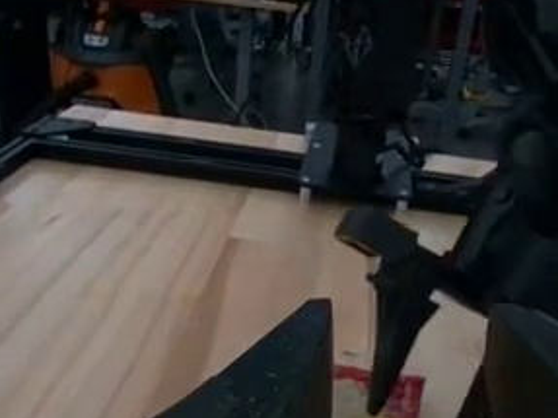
[request] For this image, is the camera closer to the spot at pixel (121, 92) or not, when compared with the spot at pixel (6, 249)? Reply YES or NO.
[reply] NO
[request] For this image, is the camera closer to the spot at pixel (520, 405) or not, when compared with the spot at pixel (494, 6)? Reply YES or NO.
[reply] YES
[request] For this image, is the camera closer to the spot at pixel (432, 135) or not, when compared with the spot at pixel (104, 325)? Reply YES or NO.
[reply] NO
[request] Give me the depth of the spot at pixel (438, 76). I need it in millimetres. No need to be exact. Just the number.
[reply] 3637
[request] distance between the spot at pixel (104, 325) and the spot at pixel (121, 92)? I need it in millimetres. No need to be exact. Just the number.
[reply] 2577
[request] How far do you reckon the spot at pixel (494, 6) is from the spot at pixel (432, 135)? I need it in millimetres. No need to be exact. Just the number.
[reply] 3206
